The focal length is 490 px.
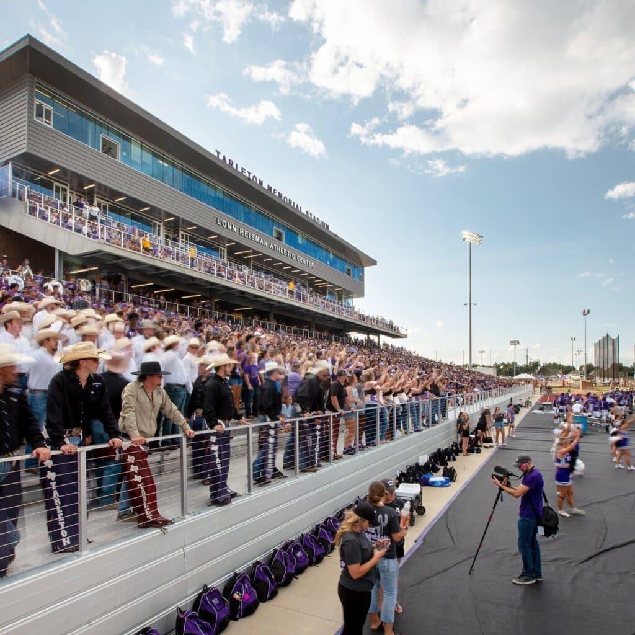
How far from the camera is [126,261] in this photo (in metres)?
24.8

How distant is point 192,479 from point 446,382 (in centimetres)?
1913

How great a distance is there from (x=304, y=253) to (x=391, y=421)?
39571 millimetres

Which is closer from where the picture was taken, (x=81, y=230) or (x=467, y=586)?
(x=467, y=586)

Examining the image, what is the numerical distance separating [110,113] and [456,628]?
30.1 metres

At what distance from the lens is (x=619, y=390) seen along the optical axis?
46969mm

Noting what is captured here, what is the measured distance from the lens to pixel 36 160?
24109 mm

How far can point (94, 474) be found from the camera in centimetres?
509

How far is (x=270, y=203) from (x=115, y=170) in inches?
694

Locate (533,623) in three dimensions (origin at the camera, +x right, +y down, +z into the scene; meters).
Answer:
(2.55, 3.61, 5.81)

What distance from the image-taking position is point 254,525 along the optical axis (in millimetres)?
6594

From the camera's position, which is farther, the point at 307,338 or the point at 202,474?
the point at 307,338

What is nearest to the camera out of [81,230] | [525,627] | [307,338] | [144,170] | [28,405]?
[28,405]

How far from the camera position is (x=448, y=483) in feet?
42.5

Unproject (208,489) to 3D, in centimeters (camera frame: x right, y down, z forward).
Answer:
(-146, 231, 659)

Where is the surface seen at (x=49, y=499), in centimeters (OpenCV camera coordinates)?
(-232, 157, 426)

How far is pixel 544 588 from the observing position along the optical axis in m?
6.78

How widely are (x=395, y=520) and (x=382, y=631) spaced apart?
139cm

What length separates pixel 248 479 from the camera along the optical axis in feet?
21.9

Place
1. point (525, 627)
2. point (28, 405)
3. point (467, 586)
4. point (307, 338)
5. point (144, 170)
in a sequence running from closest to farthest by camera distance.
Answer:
point (28, 405) < point (525, 627) < point (467, 586) < point (144, 170) < point (307, 338)

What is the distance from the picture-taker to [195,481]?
6.38 metres

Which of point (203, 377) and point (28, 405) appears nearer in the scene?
point (28, 405)

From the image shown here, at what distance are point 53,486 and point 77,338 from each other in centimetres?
362
